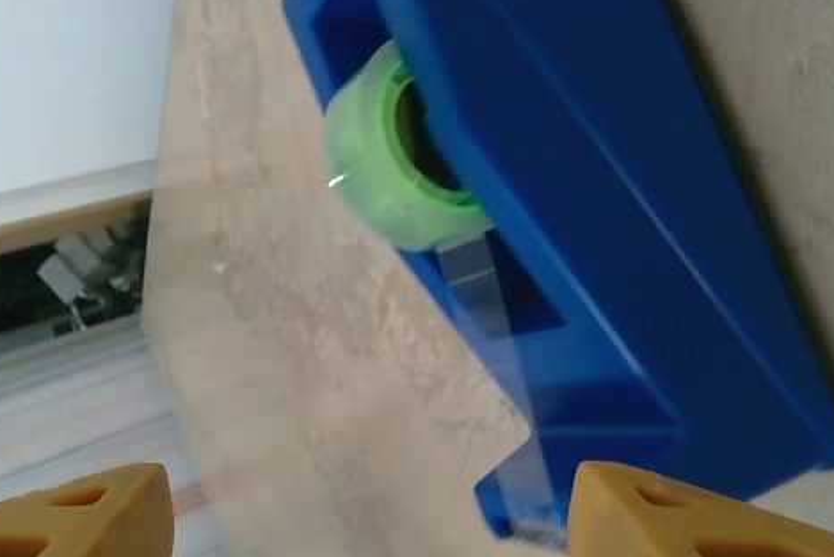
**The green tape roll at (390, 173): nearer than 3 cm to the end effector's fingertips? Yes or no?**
No.

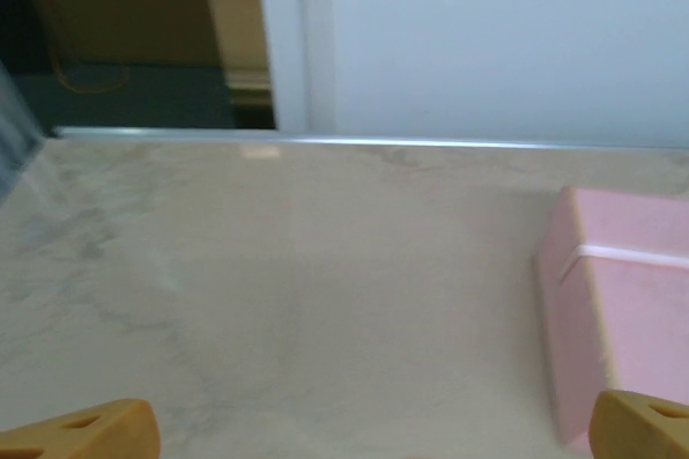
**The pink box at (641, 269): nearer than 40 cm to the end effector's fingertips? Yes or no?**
Yes.

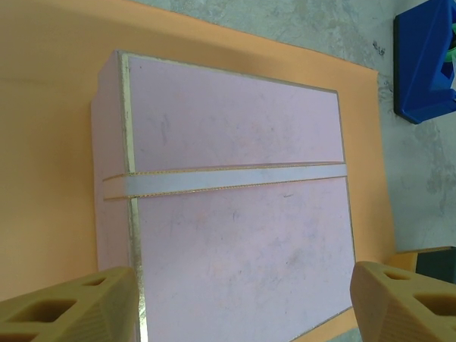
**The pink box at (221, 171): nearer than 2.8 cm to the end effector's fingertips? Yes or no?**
No.

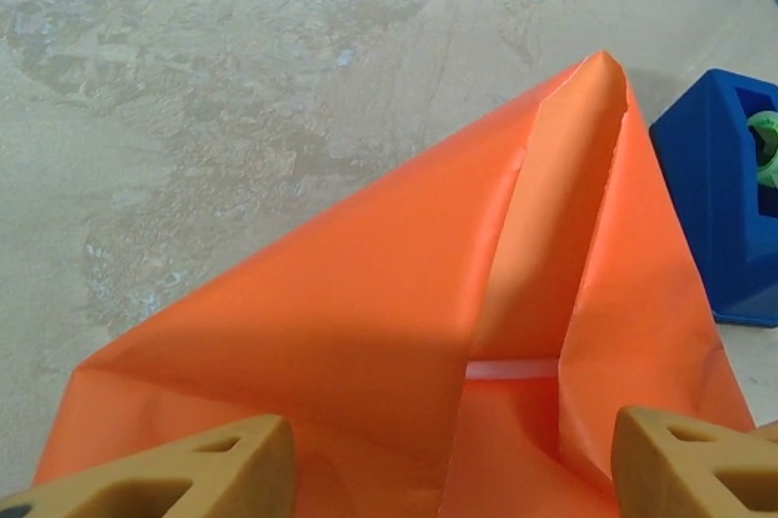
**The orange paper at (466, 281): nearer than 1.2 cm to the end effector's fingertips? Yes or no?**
No.

